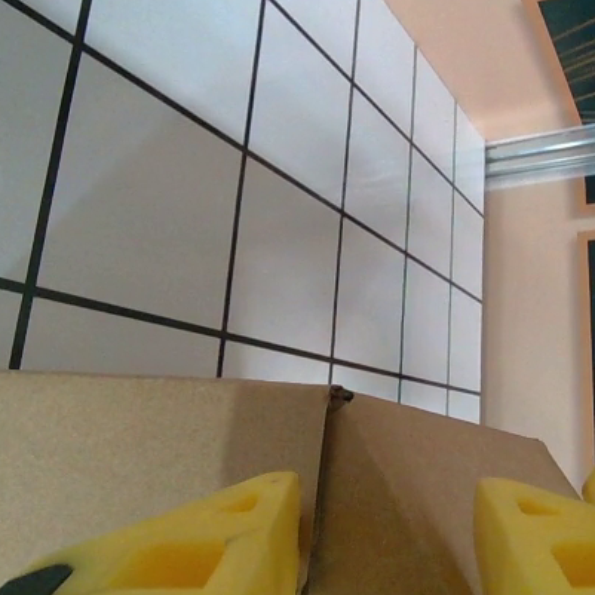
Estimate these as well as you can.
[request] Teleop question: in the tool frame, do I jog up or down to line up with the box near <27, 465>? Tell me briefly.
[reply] Go down.
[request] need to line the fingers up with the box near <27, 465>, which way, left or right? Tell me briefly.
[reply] My answer: left.
